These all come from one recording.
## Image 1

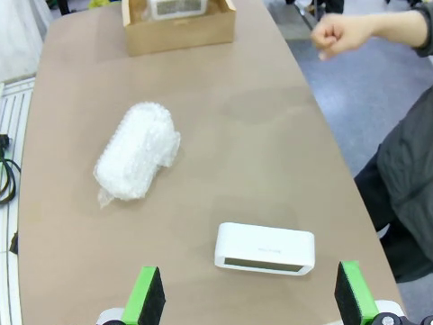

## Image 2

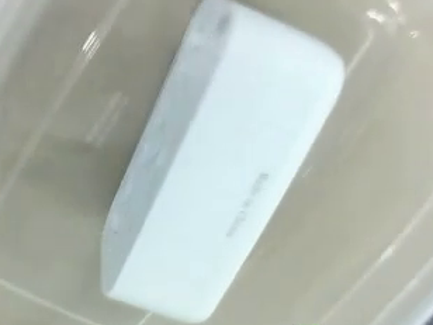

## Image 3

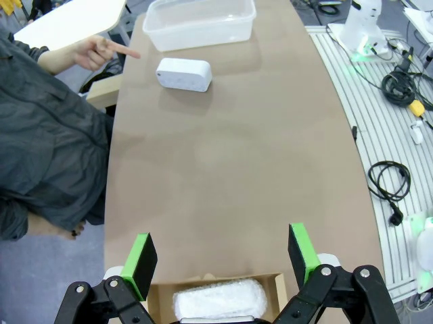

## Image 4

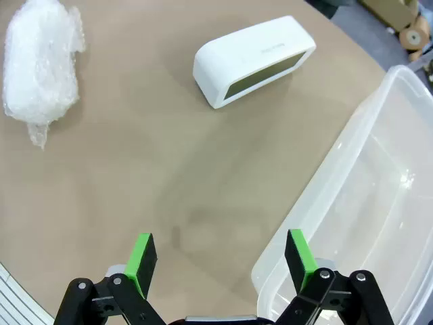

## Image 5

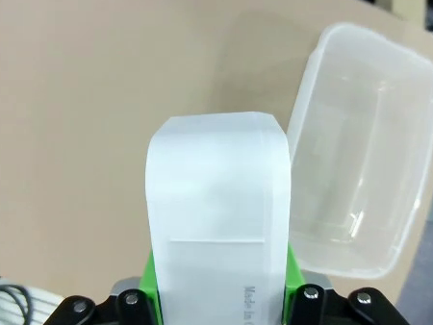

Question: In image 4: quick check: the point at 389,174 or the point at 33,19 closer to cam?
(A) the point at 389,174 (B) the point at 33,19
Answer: (B)

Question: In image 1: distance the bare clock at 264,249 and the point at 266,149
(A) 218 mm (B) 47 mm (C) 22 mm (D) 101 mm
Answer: (A)

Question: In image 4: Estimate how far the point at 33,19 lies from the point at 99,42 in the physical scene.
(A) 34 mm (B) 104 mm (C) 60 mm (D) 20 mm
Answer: (B)

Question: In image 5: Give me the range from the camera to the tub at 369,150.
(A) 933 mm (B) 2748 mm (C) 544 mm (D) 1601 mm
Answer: (C)

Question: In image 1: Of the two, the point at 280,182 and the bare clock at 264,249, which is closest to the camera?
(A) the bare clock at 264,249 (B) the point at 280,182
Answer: (A)

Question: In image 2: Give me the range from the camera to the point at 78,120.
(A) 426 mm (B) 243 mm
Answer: (B)

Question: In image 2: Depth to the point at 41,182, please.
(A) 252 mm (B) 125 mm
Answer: (A)

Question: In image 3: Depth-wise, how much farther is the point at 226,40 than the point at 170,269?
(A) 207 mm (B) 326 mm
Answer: (A)

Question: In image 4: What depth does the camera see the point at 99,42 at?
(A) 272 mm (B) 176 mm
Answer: (A)

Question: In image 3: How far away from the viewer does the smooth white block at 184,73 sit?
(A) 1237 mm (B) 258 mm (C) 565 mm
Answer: (C)

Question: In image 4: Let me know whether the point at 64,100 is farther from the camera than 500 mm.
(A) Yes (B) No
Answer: (B)

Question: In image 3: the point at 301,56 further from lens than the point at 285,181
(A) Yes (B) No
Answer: (A)

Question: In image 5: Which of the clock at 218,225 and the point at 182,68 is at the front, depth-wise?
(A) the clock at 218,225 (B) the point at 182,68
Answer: (A)

